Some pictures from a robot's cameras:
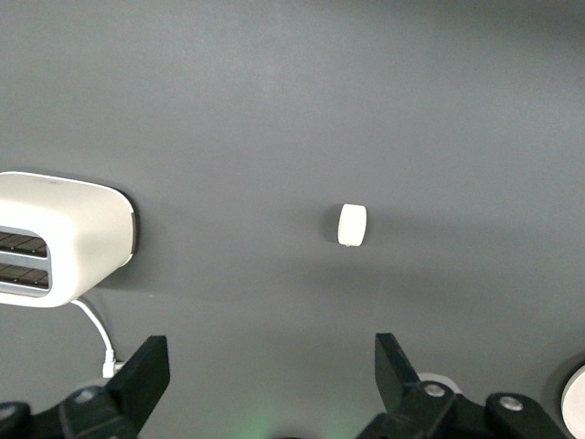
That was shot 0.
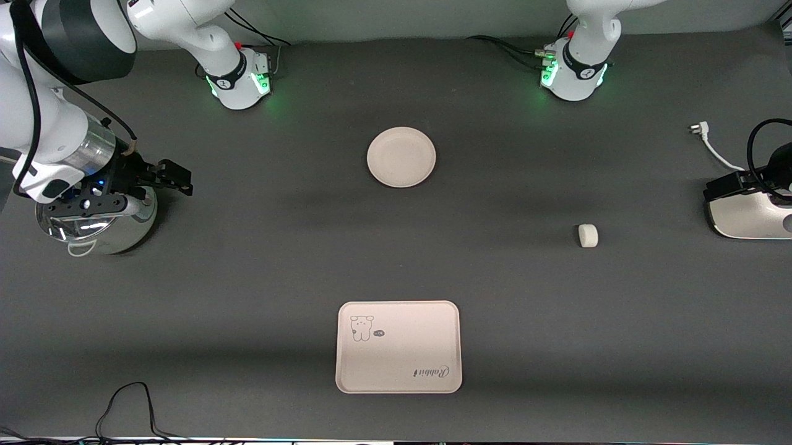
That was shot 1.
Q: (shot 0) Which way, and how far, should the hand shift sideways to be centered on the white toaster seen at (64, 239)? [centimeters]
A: 25.8 cm to the left
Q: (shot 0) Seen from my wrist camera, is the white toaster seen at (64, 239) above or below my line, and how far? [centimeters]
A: 2.3 cm up
